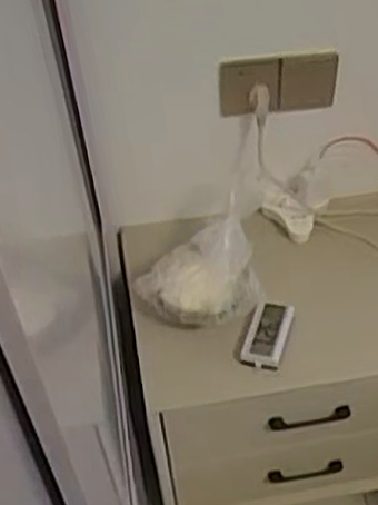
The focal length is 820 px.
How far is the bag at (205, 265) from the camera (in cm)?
119.5
